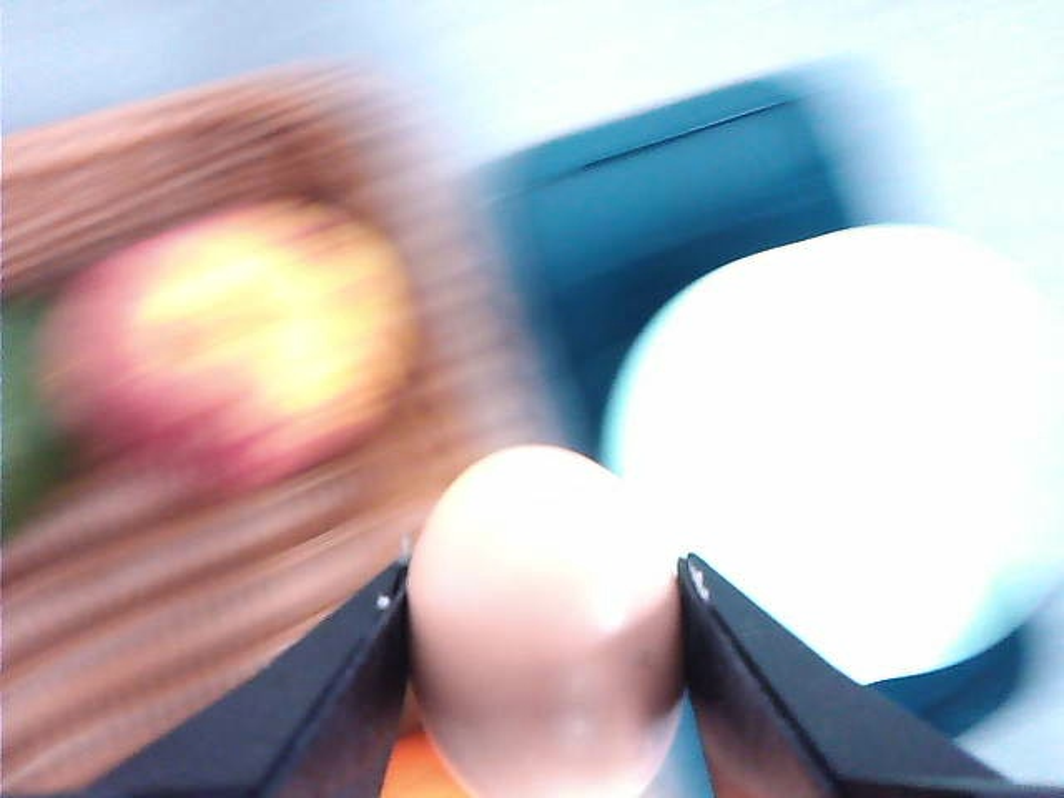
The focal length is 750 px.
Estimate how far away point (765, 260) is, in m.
0.253
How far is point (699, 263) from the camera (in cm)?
31.0
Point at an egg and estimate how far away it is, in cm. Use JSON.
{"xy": [544, 599], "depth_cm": 10.4}
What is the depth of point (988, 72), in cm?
36.3
